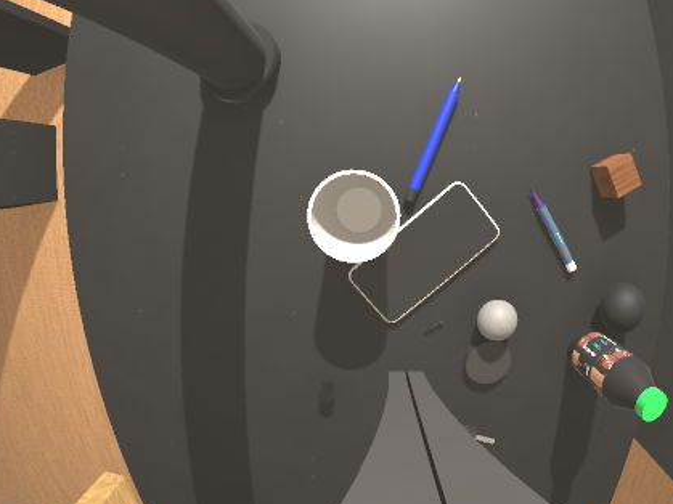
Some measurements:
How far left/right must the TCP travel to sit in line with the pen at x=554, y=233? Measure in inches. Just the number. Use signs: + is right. 7.4
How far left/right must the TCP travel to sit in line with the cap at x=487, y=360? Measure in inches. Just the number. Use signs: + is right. 4.7
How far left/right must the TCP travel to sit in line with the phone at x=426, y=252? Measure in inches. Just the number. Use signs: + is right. 1.9
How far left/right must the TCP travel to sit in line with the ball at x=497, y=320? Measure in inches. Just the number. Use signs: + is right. 4.6
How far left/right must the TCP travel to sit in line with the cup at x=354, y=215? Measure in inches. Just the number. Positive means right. -1.0
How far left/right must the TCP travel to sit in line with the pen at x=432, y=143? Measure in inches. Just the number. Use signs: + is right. 2.1
